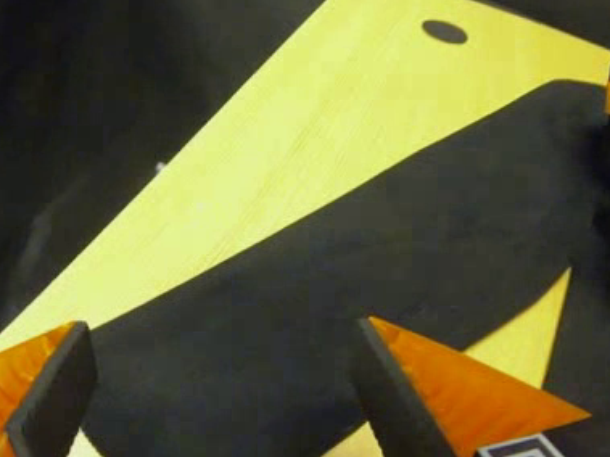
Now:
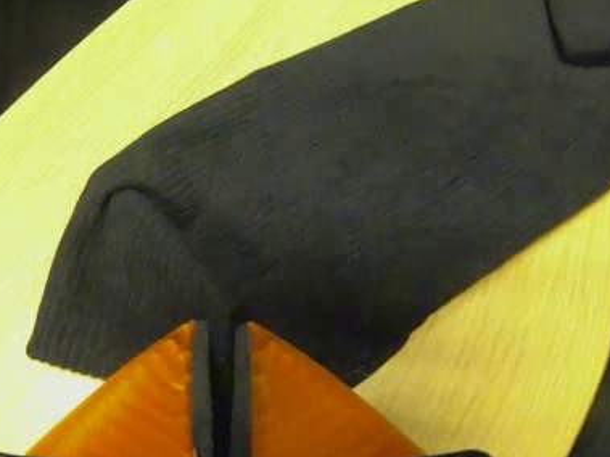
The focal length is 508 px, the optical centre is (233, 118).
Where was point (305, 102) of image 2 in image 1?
[311, 253]
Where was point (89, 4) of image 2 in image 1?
[92, 115]
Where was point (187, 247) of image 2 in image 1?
[234, 358]
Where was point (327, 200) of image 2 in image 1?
[328, 325]
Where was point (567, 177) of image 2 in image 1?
[502, 299]
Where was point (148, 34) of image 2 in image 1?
[189, 194]
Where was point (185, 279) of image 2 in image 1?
[235, 380]
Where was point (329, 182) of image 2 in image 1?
[329, 312]
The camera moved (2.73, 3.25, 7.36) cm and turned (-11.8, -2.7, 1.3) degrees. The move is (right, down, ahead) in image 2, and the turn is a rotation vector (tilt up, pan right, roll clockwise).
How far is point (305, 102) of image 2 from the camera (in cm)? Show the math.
Match in image 1: (311, 253)
Lens distortion: too large to triangulate
Depth ≈ 19.2 cm
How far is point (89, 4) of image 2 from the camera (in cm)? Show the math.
Match in image 1: (92, 115)
Lens distortion: too large to triangulate
Depth ≈ 79.9 cm
